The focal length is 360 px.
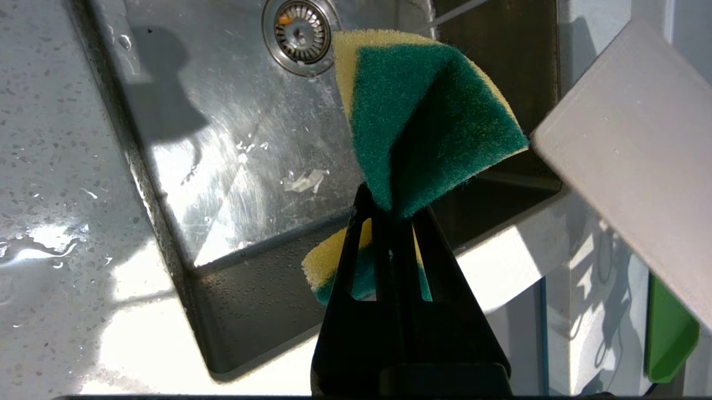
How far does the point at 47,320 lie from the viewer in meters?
0.21

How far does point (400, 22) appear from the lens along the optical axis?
573mm

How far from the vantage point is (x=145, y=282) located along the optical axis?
237 mm

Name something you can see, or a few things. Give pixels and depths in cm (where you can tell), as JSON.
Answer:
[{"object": "counter", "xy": [50, 166], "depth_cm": 20.3}, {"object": "green-and-yellow sponge", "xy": [423, 111]}]

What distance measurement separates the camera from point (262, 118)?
48.0 centimetres

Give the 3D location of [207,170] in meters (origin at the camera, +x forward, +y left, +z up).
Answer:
(0.449, 0.185, 0.043)

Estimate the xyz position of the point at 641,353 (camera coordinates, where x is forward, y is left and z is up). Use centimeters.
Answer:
(75.0, -59.1, -30.8)

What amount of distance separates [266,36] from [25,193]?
352 millimetres

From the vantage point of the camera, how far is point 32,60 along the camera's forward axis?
0.20m

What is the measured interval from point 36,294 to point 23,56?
0.13m

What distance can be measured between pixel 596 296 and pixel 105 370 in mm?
664

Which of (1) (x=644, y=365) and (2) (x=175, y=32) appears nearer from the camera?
(2) (x=175, y=32)

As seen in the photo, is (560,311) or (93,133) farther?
(560,311)

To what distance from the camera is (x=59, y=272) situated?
21.1 centimetres

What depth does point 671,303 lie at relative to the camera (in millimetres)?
779

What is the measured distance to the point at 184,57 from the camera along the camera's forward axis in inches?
16.67

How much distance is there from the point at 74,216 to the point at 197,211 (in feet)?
0.78
